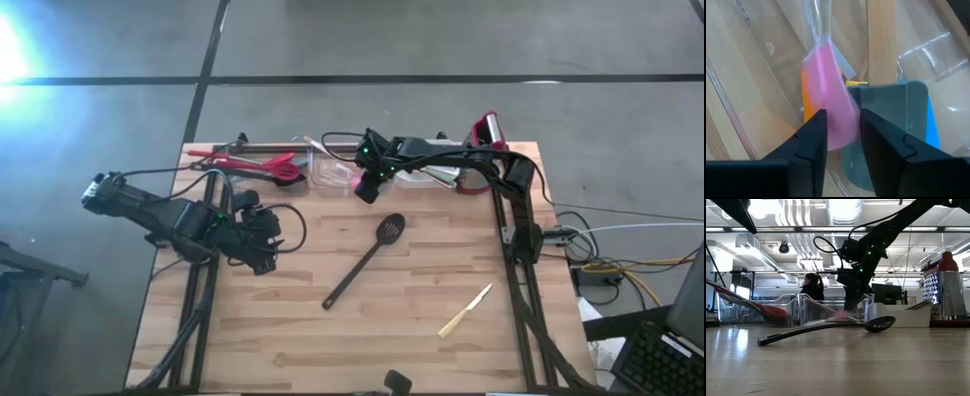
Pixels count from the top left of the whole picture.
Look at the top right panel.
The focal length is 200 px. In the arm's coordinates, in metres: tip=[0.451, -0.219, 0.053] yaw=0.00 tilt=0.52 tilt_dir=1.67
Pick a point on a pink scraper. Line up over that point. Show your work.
Pink scraper: at (832, 109)
Going straight down, the gripper lands at: (847, 120)
Offset right in the picture ≈ -0.008 m
Offset up in the picture ≈ 0.006 m
Picture right, in the arm's axes = (cos(yaw), sin(yaw)) = (cos(0.00), sin(0.00)) = (1.000, 0.000)
Picture up, in the arm's axes = (-sin(yaw), cos(yaw)) = (0.000, 1.000)
Move = offset right × picture right + offset up × picture up = -0.008 × (1.000, 0.000) + 0.006 × (0.000, 1.000) = (-0.008, 0.006) m
New position = tip + move = (0.451, -0.219) + (-0.008, 0.006) = (0.443, -0.213) m
Length of the move = √((-0.008)² + 0.006²) = 0.010 m
Lined up to begin with (within 0.02 m)? 0.010 < 0.02, so yes
